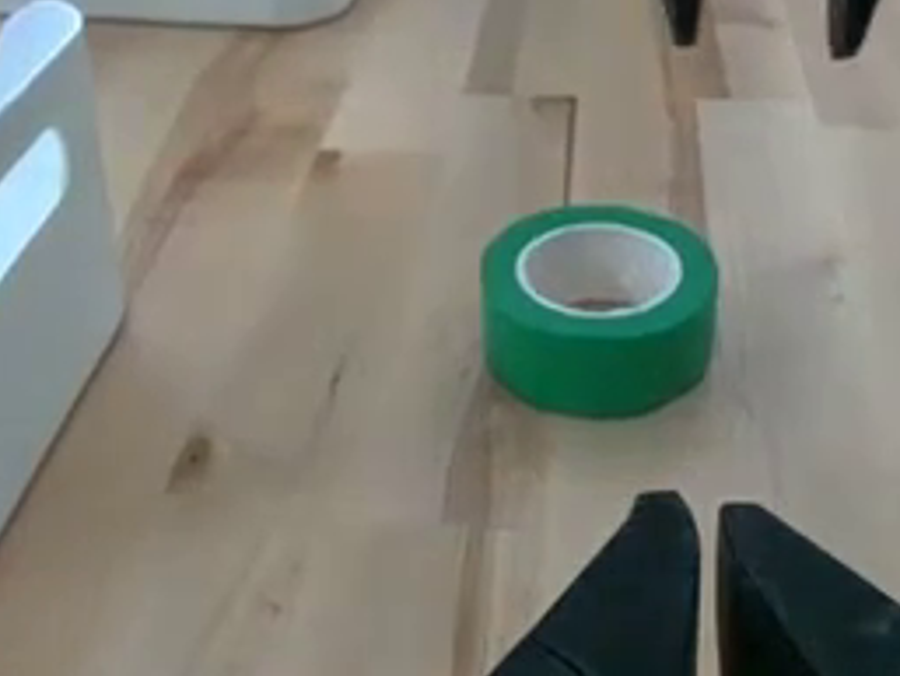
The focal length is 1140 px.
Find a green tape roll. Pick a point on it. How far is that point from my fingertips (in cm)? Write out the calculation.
Where the fingertips would meet: at (706, 550), depth ≈ 11.0 cm
Green tape roll: at (597, 267), depth ≈ 31.1 cm
Forward = object depth - fingertip depth = 31.1 - 11.0 = 20.1 cm
Right of the fingertips ≈ -1.1 cm
Down from the fingertips ≈ -4.2 cm
Total distance = sqrt(forward^2 + right^2 + down^2) = sqrt(20.1^2 + (-1.1)^2 + (-4.2)^2) = 20.6 cm
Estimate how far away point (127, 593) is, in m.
0.23
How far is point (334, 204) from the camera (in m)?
0.36
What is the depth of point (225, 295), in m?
0.32
